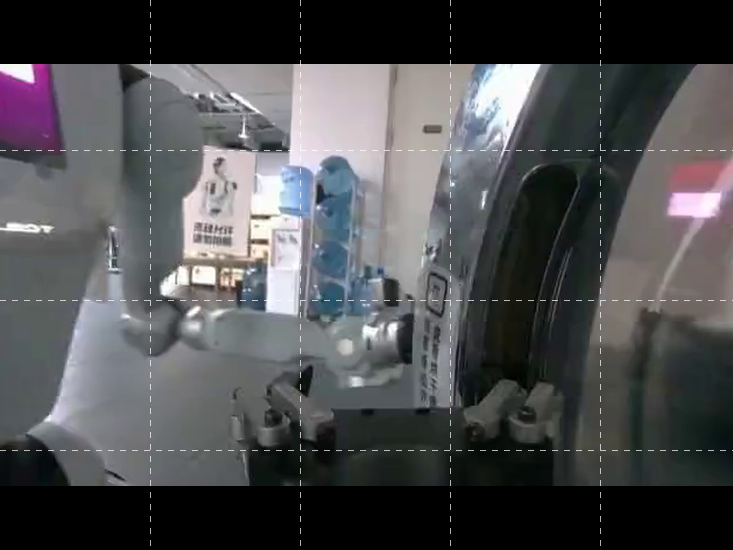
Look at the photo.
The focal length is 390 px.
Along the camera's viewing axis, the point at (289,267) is 3.45 m out.
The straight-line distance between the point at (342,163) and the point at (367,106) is 0.75 m.
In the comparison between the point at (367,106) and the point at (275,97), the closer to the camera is the point at (367,106).
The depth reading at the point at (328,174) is 3.42 m.
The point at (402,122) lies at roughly 3.76 m from the camera.
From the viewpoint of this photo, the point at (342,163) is 3.46 m away.
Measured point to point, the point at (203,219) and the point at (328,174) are 1.16 m apart.
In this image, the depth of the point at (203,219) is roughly 3.38 m.
